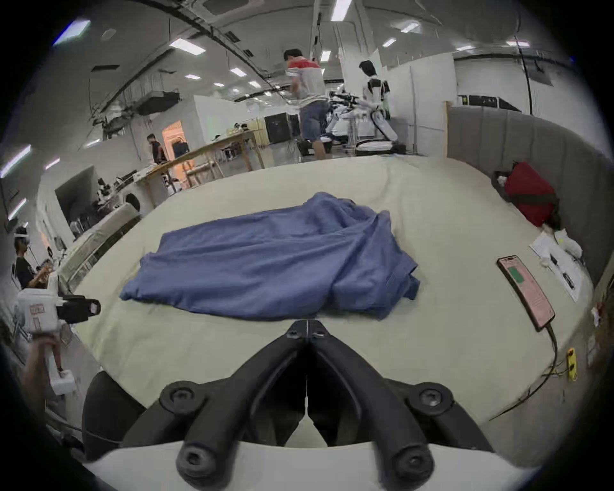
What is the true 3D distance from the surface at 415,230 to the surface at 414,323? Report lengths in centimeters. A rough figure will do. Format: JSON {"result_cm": 21}
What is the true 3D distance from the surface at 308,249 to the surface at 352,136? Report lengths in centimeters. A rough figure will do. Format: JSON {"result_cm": 450}
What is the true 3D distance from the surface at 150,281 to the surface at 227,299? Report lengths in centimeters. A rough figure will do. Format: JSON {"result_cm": 23}
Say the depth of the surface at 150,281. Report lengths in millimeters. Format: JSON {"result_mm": 302}
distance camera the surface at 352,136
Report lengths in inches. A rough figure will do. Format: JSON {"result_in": 149}
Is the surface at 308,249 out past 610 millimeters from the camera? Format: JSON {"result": false}
